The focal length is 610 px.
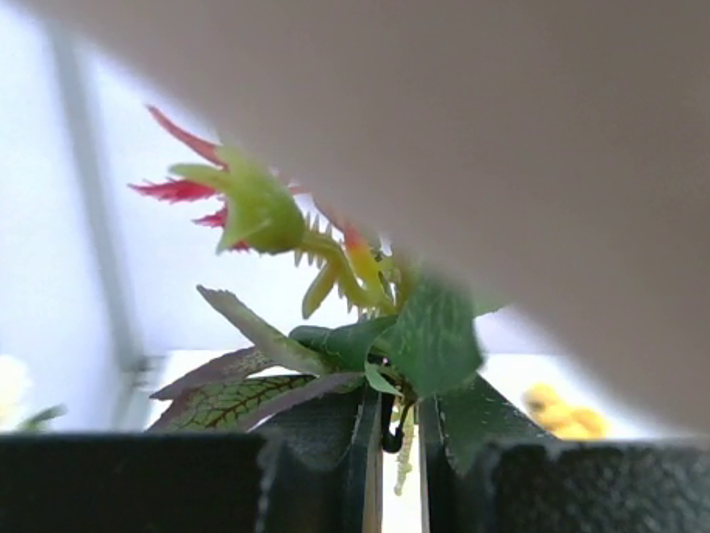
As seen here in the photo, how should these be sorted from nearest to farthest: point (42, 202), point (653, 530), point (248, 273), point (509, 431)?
1. point (653, 530)
2. point (509, 431)
3. point (42, 202)
4. point (248, 273)

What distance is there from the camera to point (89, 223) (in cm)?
82.5

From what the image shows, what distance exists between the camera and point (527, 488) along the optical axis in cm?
3.2

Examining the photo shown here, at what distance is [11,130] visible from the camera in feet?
2.047

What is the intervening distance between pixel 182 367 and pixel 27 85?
472mm

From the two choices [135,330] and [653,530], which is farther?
[135,330]

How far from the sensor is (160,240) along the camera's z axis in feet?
2.853

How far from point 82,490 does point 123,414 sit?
3.128 feet

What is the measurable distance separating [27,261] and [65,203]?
112 mm

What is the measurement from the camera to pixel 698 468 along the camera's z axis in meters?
0.031

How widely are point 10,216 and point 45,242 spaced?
0.270 feet

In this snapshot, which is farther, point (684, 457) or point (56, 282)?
point (56, 282)

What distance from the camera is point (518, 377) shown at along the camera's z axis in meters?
0.979

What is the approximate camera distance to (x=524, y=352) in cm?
102.2

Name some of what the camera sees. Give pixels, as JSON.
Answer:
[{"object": "thin flower stem", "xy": [396, 434]}]

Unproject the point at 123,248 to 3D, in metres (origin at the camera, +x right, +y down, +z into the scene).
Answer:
(-0.319, -0.025, 0.872)

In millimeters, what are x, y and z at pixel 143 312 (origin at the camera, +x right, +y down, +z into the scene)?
(-315, 68, 943)

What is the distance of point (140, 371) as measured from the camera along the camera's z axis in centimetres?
97.6
